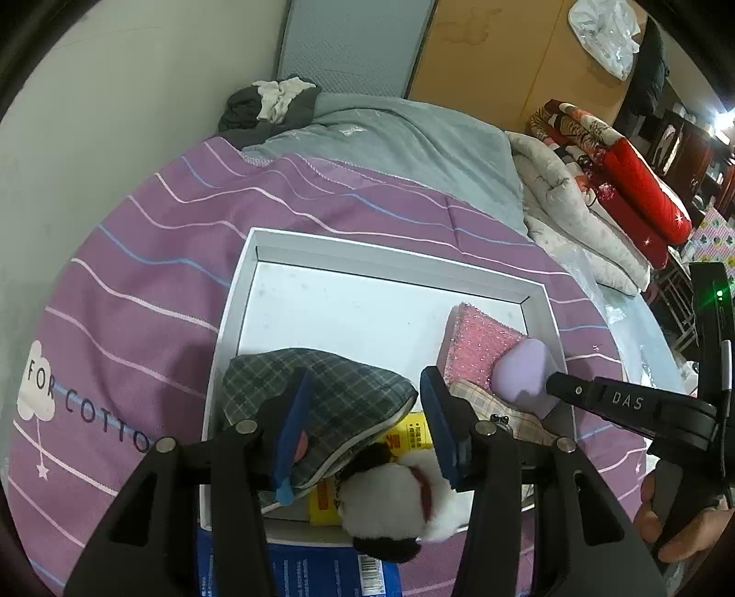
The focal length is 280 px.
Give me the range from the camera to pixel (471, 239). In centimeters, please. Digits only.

30.6

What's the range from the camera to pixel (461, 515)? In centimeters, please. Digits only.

10.8

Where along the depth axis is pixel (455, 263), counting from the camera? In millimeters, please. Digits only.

219

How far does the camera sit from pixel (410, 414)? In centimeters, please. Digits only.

16.8

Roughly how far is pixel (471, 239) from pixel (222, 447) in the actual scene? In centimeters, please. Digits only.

31.3

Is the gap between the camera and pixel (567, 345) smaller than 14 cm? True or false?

false

